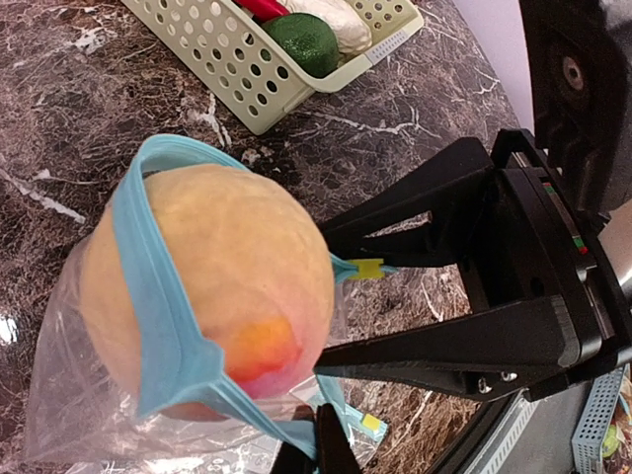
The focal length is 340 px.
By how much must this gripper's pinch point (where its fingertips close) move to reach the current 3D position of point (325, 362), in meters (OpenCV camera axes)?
(0.003, -0.015, 0.009)

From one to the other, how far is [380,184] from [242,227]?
0.241 m

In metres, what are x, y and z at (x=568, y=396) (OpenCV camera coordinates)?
(0.535, 0.324, 0.497)

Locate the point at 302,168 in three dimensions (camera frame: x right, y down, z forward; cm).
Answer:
(-0.4, -5.5, 26.1)

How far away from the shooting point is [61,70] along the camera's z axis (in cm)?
17.3

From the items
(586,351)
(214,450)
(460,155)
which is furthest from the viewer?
(214,450)

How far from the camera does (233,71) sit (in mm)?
202

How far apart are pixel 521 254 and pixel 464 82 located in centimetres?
48.0

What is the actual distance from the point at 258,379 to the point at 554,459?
73.6cm

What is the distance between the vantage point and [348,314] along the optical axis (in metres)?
0.256

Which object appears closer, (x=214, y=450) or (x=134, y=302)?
(x=134, y=302)

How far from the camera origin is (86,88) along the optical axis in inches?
7.15

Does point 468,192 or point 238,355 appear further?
point 468,192

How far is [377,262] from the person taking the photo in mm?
147

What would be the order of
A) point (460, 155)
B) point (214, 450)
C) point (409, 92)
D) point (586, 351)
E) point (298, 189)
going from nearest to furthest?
point (586, 351) → point (460, 155) → point (214, 450) → point (298, 189) → point (409, 92)

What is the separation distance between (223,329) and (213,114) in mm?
197

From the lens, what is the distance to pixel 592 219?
0.299 ft

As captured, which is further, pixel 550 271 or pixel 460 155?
pixel 460 155

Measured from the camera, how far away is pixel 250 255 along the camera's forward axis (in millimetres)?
81

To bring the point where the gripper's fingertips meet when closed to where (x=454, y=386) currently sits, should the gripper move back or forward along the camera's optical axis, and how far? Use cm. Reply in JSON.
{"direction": "forward", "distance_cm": 1.9}

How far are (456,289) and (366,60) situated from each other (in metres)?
0.249

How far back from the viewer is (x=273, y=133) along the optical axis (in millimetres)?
253

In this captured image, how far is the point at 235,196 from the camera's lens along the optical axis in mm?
86

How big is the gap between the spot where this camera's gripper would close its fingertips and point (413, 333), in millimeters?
39

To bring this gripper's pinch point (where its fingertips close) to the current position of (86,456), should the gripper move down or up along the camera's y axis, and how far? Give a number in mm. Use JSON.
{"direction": "down", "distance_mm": 75}

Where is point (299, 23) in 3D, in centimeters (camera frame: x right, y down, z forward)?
(-0.5, -14.8, 20.2)

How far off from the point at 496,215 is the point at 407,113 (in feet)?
0.895
